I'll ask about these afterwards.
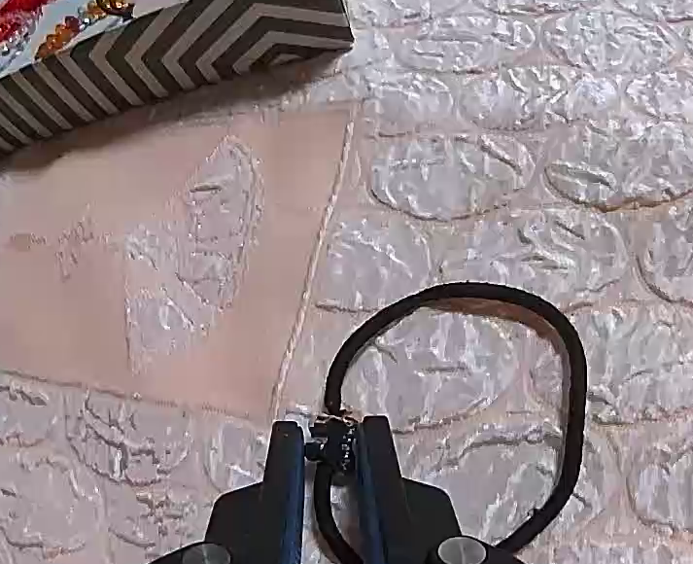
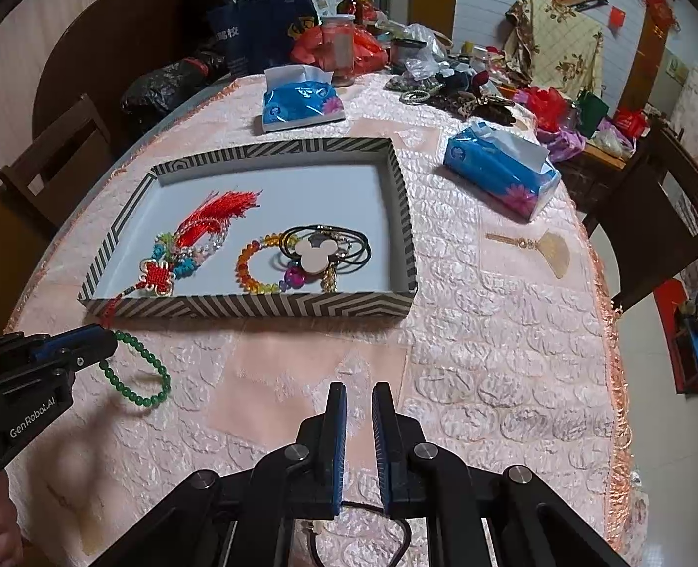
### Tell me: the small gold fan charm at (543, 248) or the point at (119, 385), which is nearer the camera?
Going with the point at (119, 385).

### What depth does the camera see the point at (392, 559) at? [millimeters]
It's 135 mm away.

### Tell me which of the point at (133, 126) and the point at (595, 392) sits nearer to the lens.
Closer: the point at (595, 392)

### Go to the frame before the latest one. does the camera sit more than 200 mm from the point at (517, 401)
no

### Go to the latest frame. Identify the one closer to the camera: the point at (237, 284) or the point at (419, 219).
The point at (237, 284), by the look of it.

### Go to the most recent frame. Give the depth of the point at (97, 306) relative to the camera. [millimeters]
Maybe 227 mm.

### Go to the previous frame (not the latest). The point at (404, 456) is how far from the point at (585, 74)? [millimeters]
Around 118 mm.

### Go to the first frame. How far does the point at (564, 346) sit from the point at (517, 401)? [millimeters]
Close to 16 mm.

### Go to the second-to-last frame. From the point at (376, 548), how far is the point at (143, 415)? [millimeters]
Approximately 85 mm.

